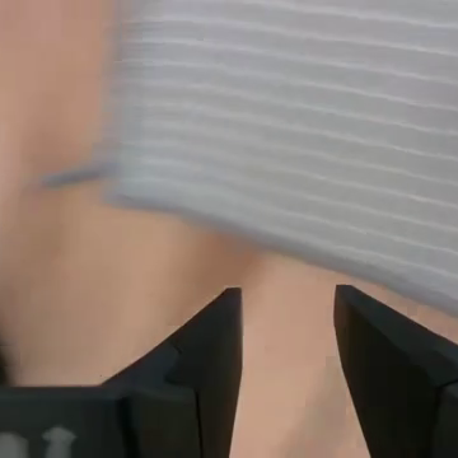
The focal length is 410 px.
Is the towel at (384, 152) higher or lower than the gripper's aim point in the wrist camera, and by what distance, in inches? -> Up: 1.3 inches.
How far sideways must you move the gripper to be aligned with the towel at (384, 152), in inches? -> Right: 1.5 inches.
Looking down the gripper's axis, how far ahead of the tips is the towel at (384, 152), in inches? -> 1.9 inches.
